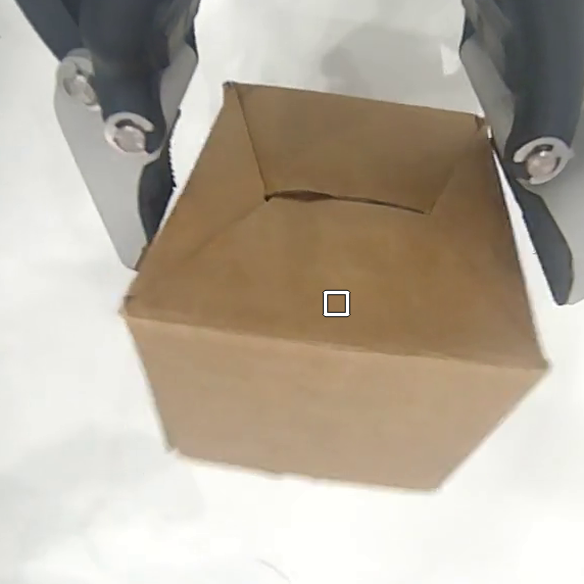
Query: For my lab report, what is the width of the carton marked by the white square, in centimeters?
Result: 7.1
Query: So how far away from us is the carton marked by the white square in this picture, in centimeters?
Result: 8.5
